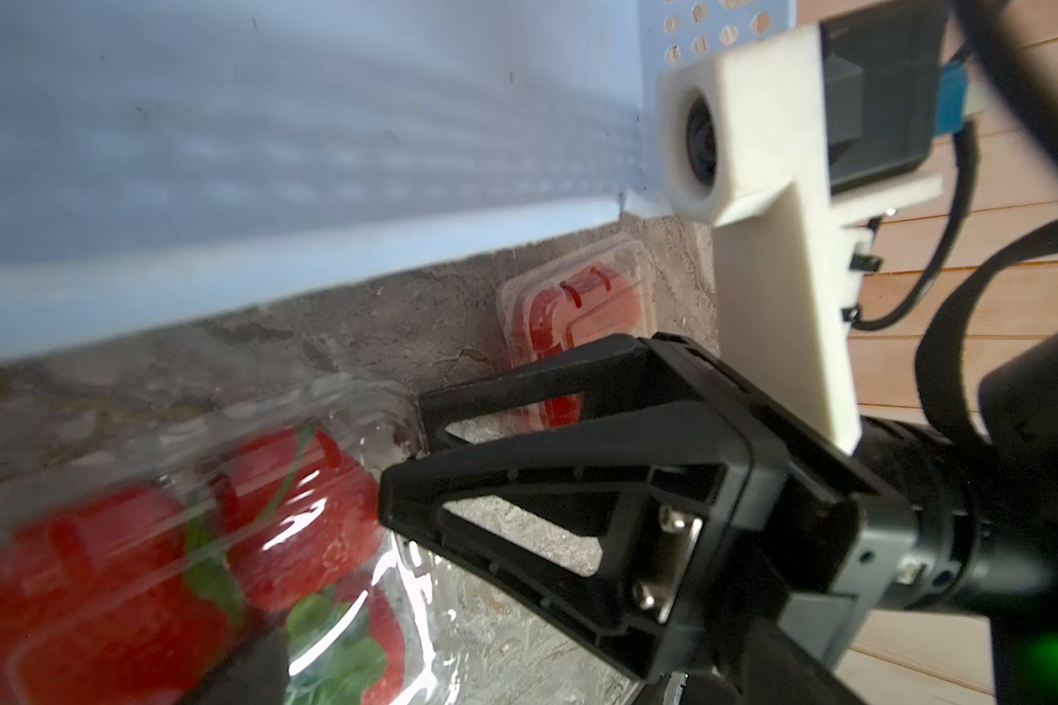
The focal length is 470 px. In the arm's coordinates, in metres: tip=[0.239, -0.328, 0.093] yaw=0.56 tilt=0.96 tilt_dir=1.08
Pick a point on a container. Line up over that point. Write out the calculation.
Container: at (52, 605)
Going straight down, the gripper lands at: (314, 545)
Error right in the image: about -0.059 m
Error up in the image: about 0.008 m, after correcting for the viewing angle (in raw pixels, the point is below the landing spot)
Image right, in the arm's axes = (cos(yaw), sin(yaw)) = (cos(0.56), sin(0.56)) = (0.847, 0.531)
Image up, in the arm's axes = (-sin(yaw), cos(yaw)) = (-0.531, 0.847)
Move = error right * image right + error up * image up = -0.059 * (0.847, 0.531) + 0.008 * (-0.531, 0.847) = (-0.054, -0.025) m
Target = tip + move = (0.239, -0.328) + (-0.054, -0.025) = (0.185, -0.353) m
Length of the move = sqrt((-0.054)^2 + (-0.025)^2) = 0.060 m
Lined up before moving (within 0.02 m)? 0.060 >= 0.02, so no
